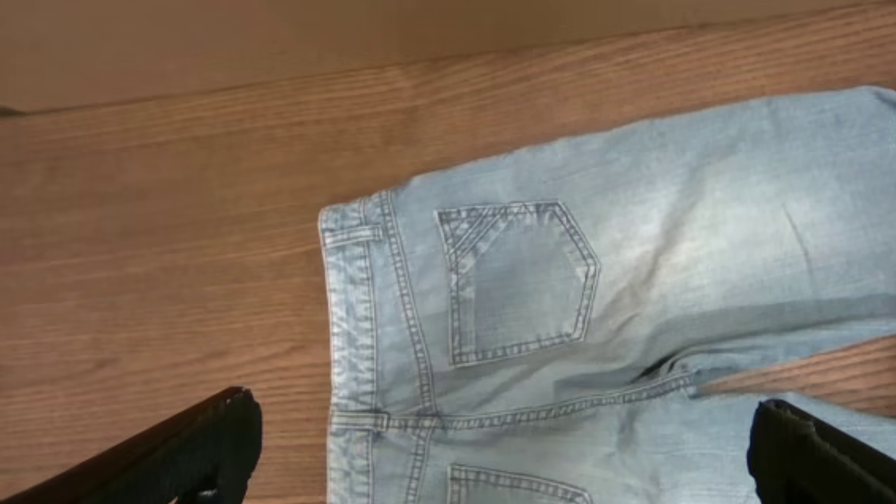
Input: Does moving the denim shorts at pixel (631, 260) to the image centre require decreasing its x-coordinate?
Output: Yes
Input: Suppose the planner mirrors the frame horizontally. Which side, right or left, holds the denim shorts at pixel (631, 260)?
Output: Left
